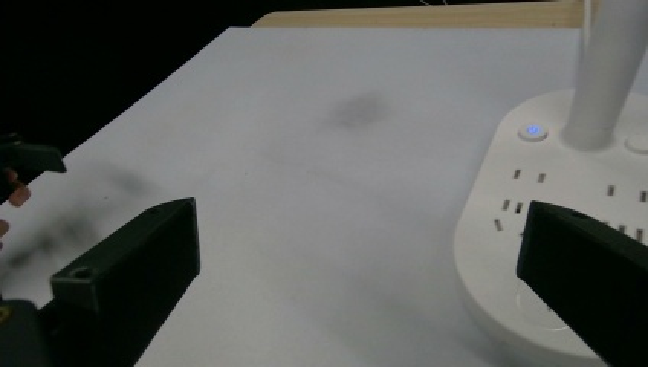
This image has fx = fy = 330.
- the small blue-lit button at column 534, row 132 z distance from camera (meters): 0.21
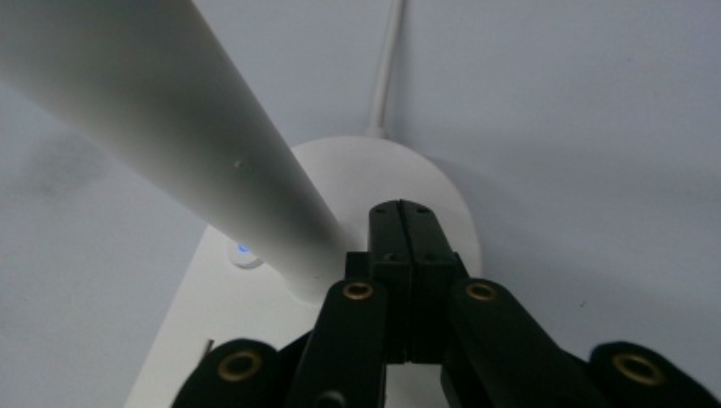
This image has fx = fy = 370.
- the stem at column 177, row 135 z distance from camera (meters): 0.05
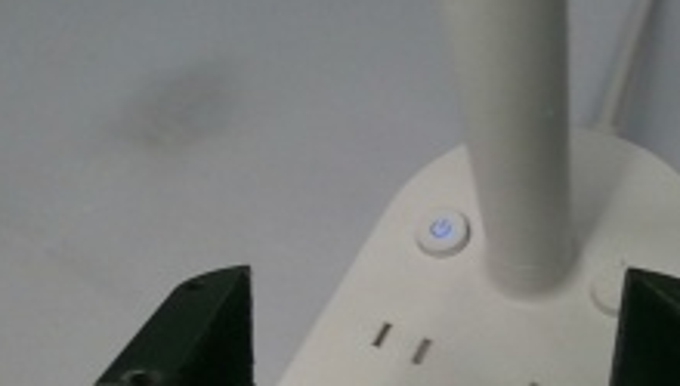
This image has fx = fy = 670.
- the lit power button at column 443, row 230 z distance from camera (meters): 0.20
